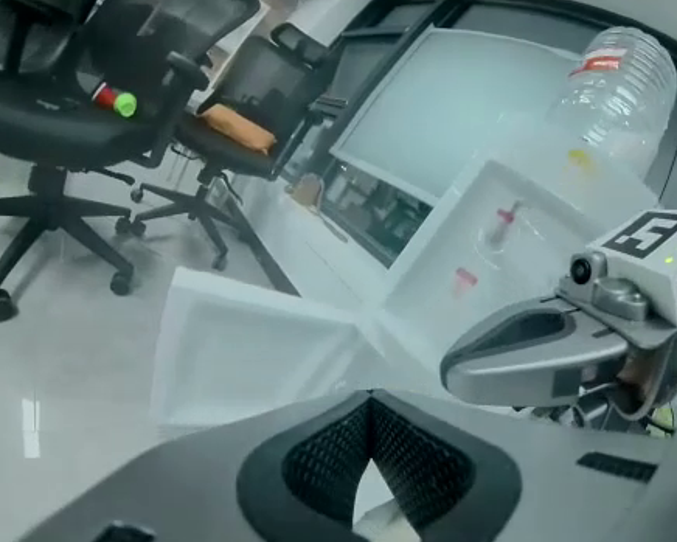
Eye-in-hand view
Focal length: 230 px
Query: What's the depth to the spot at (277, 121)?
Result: 1.121 m
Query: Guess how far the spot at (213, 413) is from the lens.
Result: 0.400 m
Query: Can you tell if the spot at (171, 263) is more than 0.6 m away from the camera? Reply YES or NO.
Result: YES
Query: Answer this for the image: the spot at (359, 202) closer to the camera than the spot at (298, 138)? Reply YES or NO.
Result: NO
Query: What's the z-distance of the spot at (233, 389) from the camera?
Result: 0.415 m
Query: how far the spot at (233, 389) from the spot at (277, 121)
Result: 1.238 m
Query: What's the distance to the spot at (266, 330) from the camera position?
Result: 0.357 m
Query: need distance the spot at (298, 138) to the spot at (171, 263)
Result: 0.753 m
